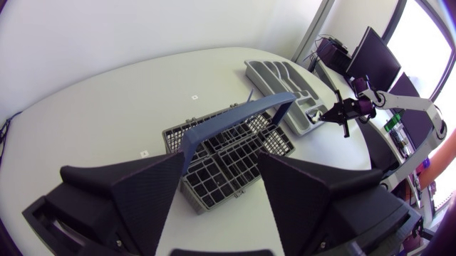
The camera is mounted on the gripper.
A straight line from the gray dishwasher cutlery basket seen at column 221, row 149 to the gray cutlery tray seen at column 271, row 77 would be 45.9 cm long.
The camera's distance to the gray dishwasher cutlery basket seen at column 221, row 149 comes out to 26.0 cm.
